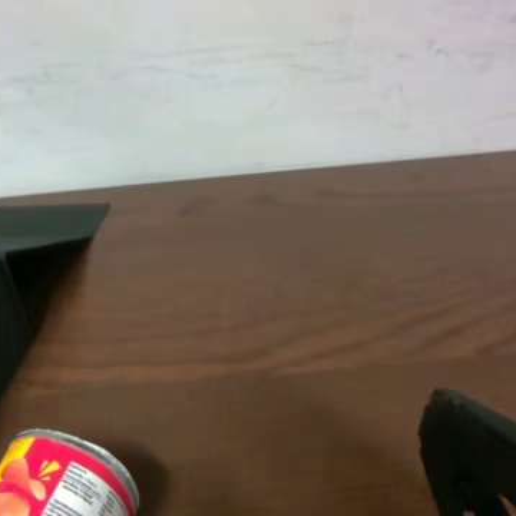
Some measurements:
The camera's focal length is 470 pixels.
Is the pointing axis of your fingers within 50 millimetres of the can @ (x=58, y=478)? Answer: No
how far forward must the claw go to be level with the can @ (x=58, y=478)
(in millimetres) Digits only. Answer: 63
